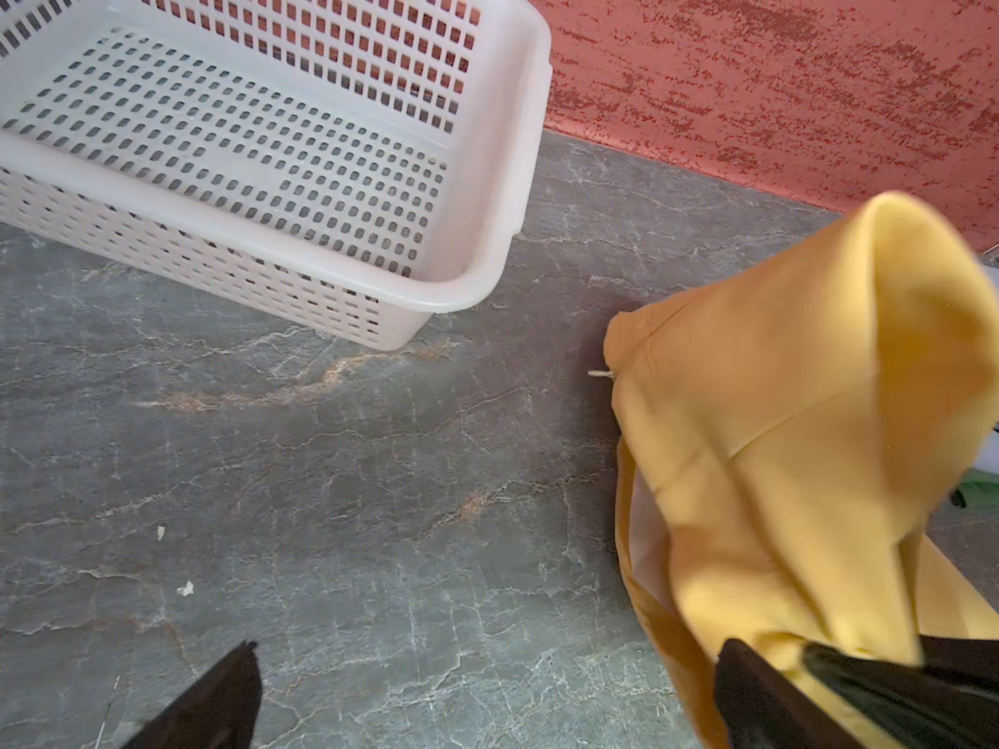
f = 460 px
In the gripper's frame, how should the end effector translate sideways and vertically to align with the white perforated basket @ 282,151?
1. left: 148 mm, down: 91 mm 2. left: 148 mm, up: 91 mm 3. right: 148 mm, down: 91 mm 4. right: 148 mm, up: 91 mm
2
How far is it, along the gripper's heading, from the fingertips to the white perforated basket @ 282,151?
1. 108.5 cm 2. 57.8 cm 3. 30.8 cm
3
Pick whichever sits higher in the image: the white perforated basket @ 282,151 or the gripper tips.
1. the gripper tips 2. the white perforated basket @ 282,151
2
